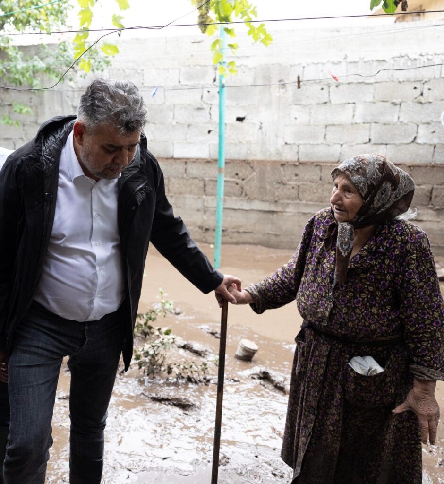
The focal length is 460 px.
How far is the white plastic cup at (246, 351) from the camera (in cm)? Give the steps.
Edges: (250, 340), (243, 360)
Actual size: about 18.2 cm
Size in the image = sqrt((250 - 243)^2 + (360 - 340)^2) = 21 px
Depth = focal length * actual size / size in the image = 460 * 18.2 / 21 = 398.7 cm
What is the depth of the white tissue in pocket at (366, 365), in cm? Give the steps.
Edges: (350, 367), (382, 367)
Actual size: about 13.8 cm
Size in the image = 382 - 350 = 32 px
Depth = focal length * actual size / size in the image = 460 * 13.8 / 32 = 198.4 cm
